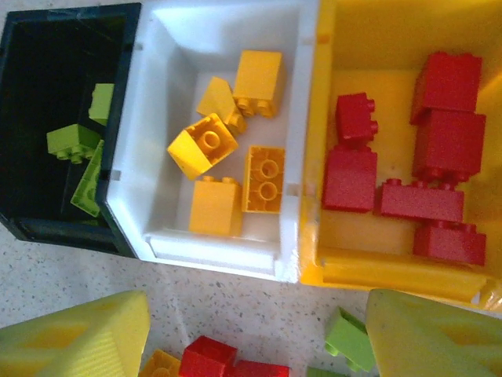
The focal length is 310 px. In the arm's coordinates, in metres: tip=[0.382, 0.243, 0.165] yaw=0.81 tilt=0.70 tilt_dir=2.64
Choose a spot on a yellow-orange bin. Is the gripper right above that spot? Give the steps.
Yellow-orange bin: at (392, 271)
Where the gripper would land: (293, 279)
Error right in the image ≈ 0.060 m
Error up in the image ≈ 0.005 m
Image right, in the arm's axes = (cos(yaw), sin(yaw)) = (cos(0.81), sin(0.81)) = (0.689, 0.724)
Image up, in the arm's axes = (-sin(yaw), cos(yaw)) = (-0.724, 0.689)
Move = error right × image right + error up × image up = 0.060 × (0.689, 0.724) + 0.005 × (-0.724, 0.689) = (0.038, 0.047) m
Goal = tip + move = (0.382, 0.243) + (0.038, 0.047) = (0.420, 0.290) m
Distance to move = √(0.038² + 0.047²) = 0.060 m
Lined up (within 0.02 m)? 0.060 ≥ 0.02, so no
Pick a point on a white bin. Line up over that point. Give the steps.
White bin: at (212, 243)
Where the gripper would land: (293, 279)
Error right in the image ≈ -0.053 m
Error up in the image ≈ 0.024 m
Image right, in the arm's axes = (cos(yaw), sin(yaw)) = (cos(0.81), sin(0.81)) = (0.689, 0.724)
Image up, in the arm's axes = (-sin(yaw), cos(yaw)) = (-0.724, 0.689)
Move = error right × image right + error up × image up = -0.053 × (0.689, 0.724) + 0.024 × (-0.724, 0.689) = (-0.054, -0.022) m
Goal = tip + move = (0.382, 0.243) + (-0.054, -0.022) = (0.328, 0.221) m
Distance to move = √((-0.054)² + (-0.022)²) = 0.058 m
Lined up before moving (within 0.02 m)? 0.058 ≥ 0.02, so no
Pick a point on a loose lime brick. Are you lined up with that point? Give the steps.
Loose lime brick: at (349, 342)
Where the gripper would land: (293, 279)
Error right in the image ≈ 0.034 m
Error up in the image ≈ -0.038 m
Image right, in the arm's axes = (cos(yaw), sin(yaw)) = (cos(0.81), sin(0.81)) = (0.689, 0.724)
Image up, in the arm's axes = (-sin(yaw), cos(yaw)) = (-0.724, 0.689)
Move = error right × image right + error up × image up = 0.034 × (0.689, 0.724) + (-0.038) × (-0.724, 0.689) = (0.051, -0.002) m
Goal = tip + move = (0.382, 0.243) + (0.051, -0.002) = (0.433, 0.241) m
Distance to move = √(0.051² + (-0.002)²) = 0.051 m
Lined up (within 0.02 m)? 0.051 ≥ 0.02, so no
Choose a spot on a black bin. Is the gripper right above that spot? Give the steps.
Black bin: at (55, 228)
Where the gripper would land: (293, 279)
Error right in the image ≈ -0.187 m
Error up in the image ≈ 0.038 m
Image right, in the arm's axes = (cos(yaw), sin(yaw)) = (cos(0.81), sin(0.81)) = (0.689, 0.724)
Image up, in the arm's axes = (-sin(yaw), cos(yaw)) = (-0.724, 0.689)
Move = error right × image right + error up × image up = -0.187 × (0.689, 0.724) + 0.038 × (-0.724, 0.689) = (-0.156, -0.109) m
Goal = tip + move = (0.382, 0.243) + (-0.156, -0.109) = (0.226, 0.134) m
Distance to move = √((-0.156)² + (-0.109)²) = 0.190 m
Lined up (within 0.02 m)? 0.190 ≥ 0.02, so no
